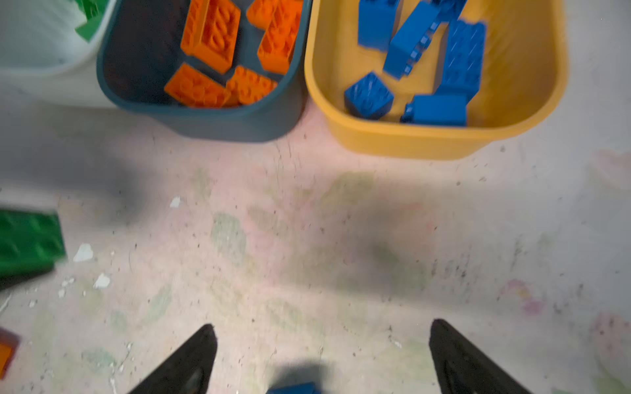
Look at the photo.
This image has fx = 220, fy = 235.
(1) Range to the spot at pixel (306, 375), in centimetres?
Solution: The spot at pixel (306, 375) has a depth from the camera of 17.6 cm.
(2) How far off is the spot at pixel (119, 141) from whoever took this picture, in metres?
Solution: The spot at pixel (119, 141) lies at roughly 0.238 m from the camera.
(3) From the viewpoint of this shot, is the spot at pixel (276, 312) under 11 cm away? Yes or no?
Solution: No
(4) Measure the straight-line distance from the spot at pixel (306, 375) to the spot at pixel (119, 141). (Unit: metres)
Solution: The distance separating the spot at pixel (306, 375) and the spot at pixel (119, 141) is roughly 0.286 m.
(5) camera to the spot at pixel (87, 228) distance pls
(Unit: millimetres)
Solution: The spot at pixel (87, 228) is at a depth of 221 mm.
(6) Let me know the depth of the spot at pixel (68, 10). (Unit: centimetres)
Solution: The spot at pixel (68, 10) sits 26.0 cm from the camera.
